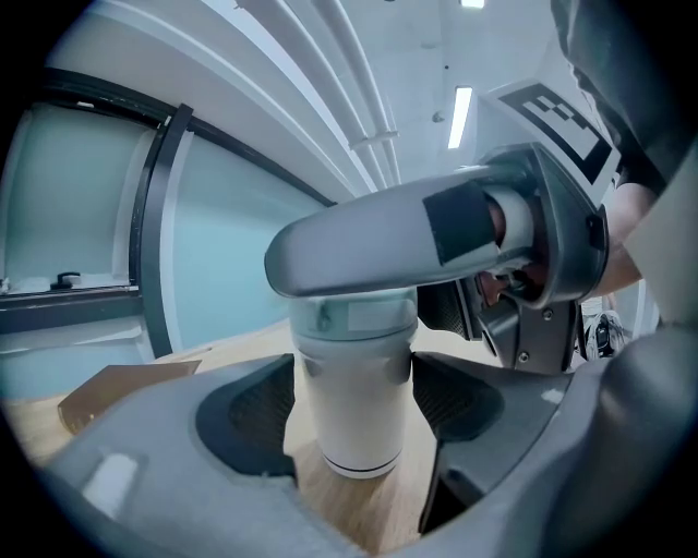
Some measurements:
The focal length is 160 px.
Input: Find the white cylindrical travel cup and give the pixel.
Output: [351, 415]
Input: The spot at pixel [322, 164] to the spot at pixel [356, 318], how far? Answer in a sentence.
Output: The distance of the spot at pixel [322, 164] from the spot at pixel [356, 318] is about 57.3 in.
